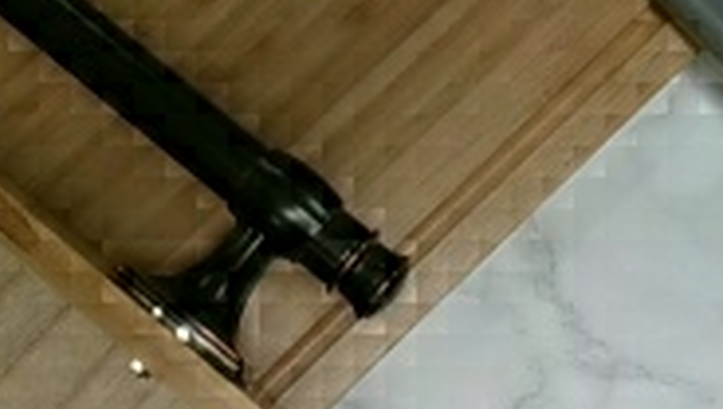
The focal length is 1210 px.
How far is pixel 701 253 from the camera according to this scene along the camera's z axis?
0.453 metres

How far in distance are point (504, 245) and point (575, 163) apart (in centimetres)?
4.0

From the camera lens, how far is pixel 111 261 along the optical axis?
0.435 metres

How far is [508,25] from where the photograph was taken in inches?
17.61

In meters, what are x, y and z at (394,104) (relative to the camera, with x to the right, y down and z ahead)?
(0.012, -0.037, 0.443)

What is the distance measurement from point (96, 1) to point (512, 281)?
18.6 centimetres

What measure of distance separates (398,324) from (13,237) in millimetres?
150

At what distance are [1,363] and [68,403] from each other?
2.8 cm

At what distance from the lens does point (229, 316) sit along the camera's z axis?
14.26 inches

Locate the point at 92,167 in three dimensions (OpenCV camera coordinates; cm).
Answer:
(-9.8, -1.4, 43.9)

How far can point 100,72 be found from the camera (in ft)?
1.246

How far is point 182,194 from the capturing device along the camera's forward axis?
17.26 inches

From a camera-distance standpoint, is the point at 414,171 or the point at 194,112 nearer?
the point at 194,112

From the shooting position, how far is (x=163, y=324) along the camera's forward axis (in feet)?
1.119

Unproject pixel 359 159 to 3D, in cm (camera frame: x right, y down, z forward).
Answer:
(-0.1, -1.6, 44.1)

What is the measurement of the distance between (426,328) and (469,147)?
2.67 inches

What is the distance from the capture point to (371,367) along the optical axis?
43.7 cm

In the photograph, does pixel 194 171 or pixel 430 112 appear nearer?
pixel 194 171

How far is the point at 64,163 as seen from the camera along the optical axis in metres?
0.439
